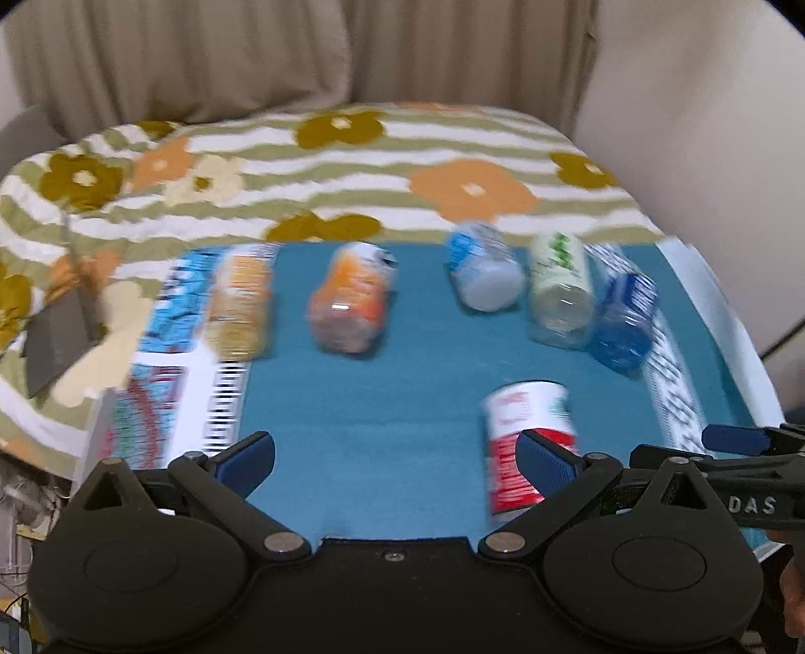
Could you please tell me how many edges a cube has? Twelve edges
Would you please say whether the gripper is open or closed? It is open.
Estimate the distance from the camera to the dark blue cup near (627, 315). Measure in inches. Round it. Digits only. 11
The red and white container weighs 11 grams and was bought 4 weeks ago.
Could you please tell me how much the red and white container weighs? 11 grams
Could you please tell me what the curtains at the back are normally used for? Curtains are normally used to cover a window for privacy and to block light.
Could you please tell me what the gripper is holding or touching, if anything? The gripper does not appear to be holding anything.
